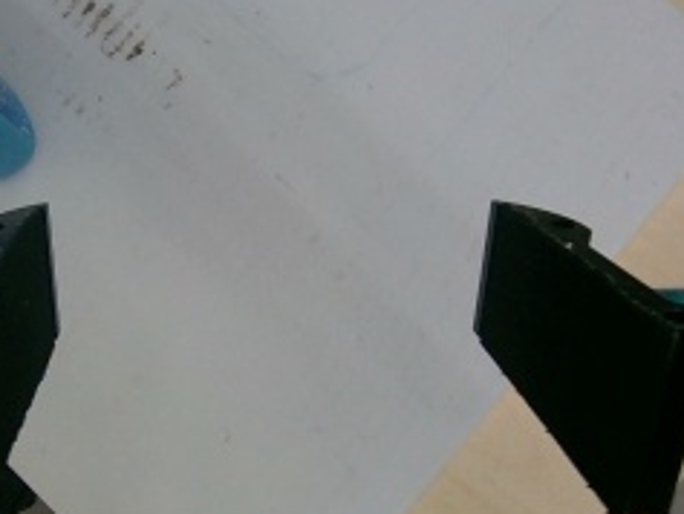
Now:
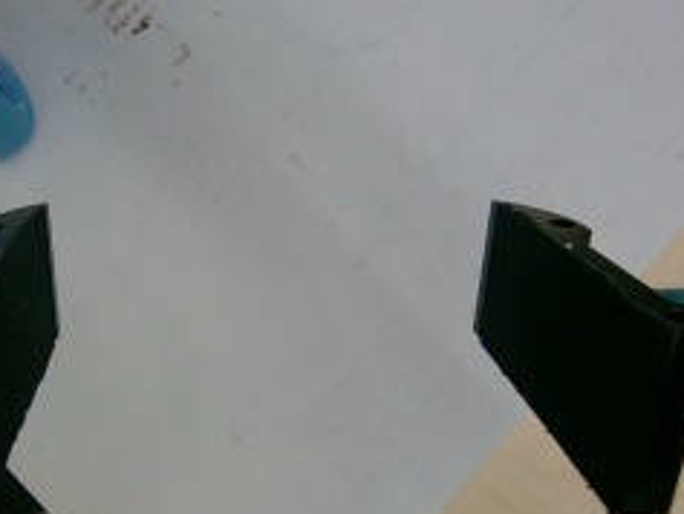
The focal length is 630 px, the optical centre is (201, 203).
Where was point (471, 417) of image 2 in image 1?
[442, 414]
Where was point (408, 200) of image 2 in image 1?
[384, 216]
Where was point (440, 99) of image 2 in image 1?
[413, 122]
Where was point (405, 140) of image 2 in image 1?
[381, 159]
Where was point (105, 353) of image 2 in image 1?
[104, 360]
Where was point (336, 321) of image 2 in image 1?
[318, 328]
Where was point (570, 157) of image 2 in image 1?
[530, 176]
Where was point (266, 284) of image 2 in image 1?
[254, 294]
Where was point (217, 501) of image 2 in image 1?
[210, 495]
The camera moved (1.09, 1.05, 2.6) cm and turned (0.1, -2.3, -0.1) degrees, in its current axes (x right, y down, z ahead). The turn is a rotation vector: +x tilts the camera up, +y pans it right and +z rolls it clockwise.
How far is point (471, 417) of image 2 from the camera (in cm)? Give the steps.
Same point in image 1: (442, 414)
Lens distortion: small
Corrected for the turn = (442, 414) rotated by (-0.1, 2.3, 0.1) degrees = (471, 419)
Parallax in y = 419 - 417 = 2 px, too small to triangulate
Depth ≈ 33.8 cm
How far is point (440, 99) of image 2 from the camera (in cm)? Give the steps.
Same point in image 1: (413, 122)
Lens distortion: small
Corrected for the turn = (413, 122) rotated by (-0.1, 2.3, 0.1) degrees = (442, 122)
Parallax in y = 122 - 99 = 23 px
Pixels from centre = 122 - 203 = -81 px
Depth = (focal length * move down - pixels from centre * move ahead) / parallax = (630 * 1.05 - (-81) * 2.6) / 23 = (661.5 - (-210.6)) / 23 = 872.1 / 23 = 37.9 cm
